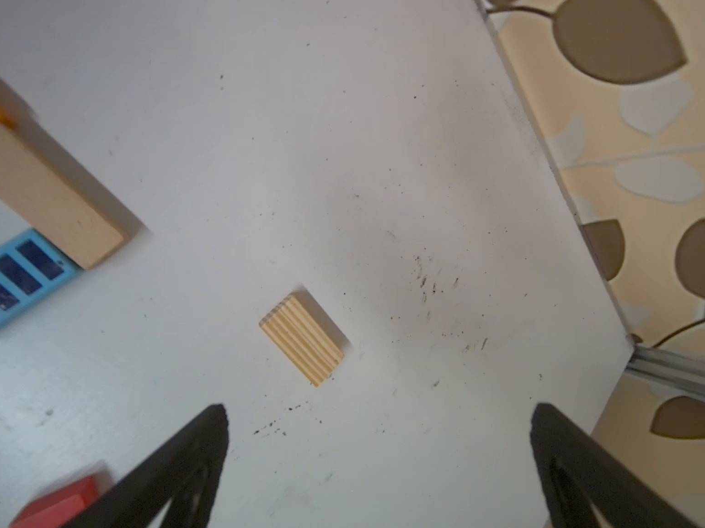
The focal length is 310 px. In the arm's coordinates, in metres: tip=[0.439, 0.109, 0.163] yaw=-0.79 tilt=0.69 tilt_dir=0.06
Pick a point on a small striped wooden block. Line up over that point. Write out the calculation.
Small striped wooden block: at (301, 339)
Going straight down, the gripper lands at: (280, 332)
Error right in the picture ≈ 0.015 m
Error up in the picture ≈ -0.005 m
Picture right, in the arm's axes = (cos(yaw), sin(yaw)) = (cos(-0.79), sin(-0.79)) = (0.704, -0.710)
Picture up, in the arm's axes = (-sin(yaw), cos(yaw)) = (0.710, 0.704)
Move = error right × picture right + error up × picture up = 0.015 × (0.704, -0.710) + (-0.005) × (0.710, 0.704) = (0.007, -0.014) m
New position = tip + move = (0.439, 0.109) + (0.007, -0.014) = (0.446, 0.095) m
Length of the move = √(0.007² + (-0.014)²) = 0.016 m
Already lined up (within 0.02 m)? 0.016 < 0.02, so yes
